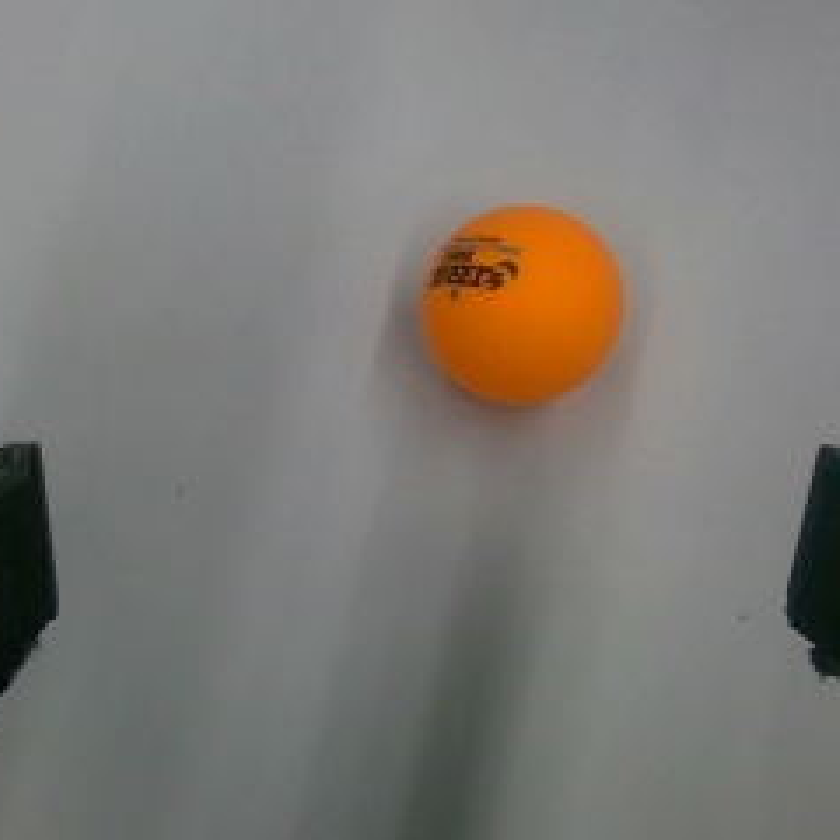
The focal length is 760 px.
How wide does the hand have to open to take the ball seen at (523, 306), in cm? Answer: 3.9 cm.
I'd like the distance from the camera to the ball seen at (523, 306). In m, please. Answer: 0.140 m.
